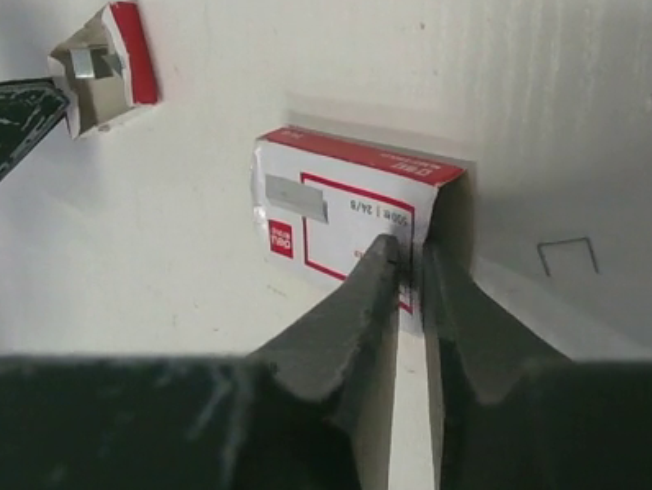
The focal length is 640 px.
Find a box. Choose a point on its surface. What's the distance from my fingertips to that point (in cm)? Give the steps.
Where the fingertips would meet: pixel (410, 249), depth ~ 14.9 cm
Box: pixel (104, 66), depth ~ 24.1 cm
Ahead = object depth - fingertip depth = 24.1 - 14.9 = 9.2 cm
Right of the fingertips ~ -11.7 cm
Down from the fingertips ~ -5.8 cm
Distance = sqrt(ahead**2 + right**2 + down**2) = sqrt(9.2**2 + (-11.7)**2 + (-5.8)**2) = 16.0 cm
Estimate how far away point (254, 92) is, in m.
0.196
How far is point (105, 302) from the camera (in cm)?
32.2
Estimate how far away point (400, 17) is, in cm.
15.0
